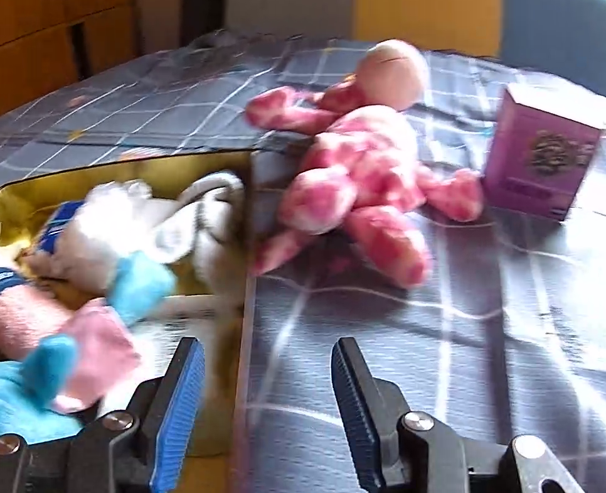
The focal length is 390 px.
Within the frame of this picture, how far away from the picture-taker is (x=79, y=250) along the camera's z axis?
0.214 meters

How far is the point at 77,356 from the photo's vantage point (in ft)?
0.527

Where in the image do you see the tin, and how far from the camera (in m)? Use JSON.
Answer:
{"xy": [241, 371], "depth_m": 0.158}

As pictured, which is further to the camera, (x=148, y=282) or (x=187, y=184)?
(x=187, y=184)

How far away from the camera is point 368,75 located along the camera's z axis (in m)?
0.354

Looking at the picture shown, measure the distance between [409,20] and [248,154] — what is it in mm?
774

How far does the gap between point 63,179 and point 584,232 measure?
55.0 cm

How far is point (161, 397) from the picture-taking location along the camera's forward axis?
0.277ft

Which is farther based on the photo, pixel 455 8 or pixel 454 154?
pixel 455 8

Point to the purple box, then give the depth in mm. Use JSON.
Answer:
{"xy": [541, 154], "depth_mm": 315}

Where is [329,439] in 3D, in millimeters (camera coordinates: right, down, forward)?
(16, 100, 183)

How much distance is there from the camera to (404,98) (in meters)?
0.355

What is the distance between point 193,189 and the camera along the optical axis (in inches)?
11.01

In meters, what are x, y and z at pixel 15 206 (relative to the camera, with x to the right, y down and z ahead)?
(-0.300, -0.042, 0.323)

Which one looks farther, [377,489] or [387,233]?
[387,233]

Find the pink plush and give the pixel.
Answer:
[361, 176]

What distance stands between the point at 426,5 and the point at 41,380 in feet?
3.358

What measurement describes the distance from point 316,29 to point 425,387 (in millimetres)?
941

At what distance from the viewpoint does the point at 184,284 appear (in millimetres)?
239

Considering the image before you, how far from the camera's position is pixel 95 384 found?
16.6cm
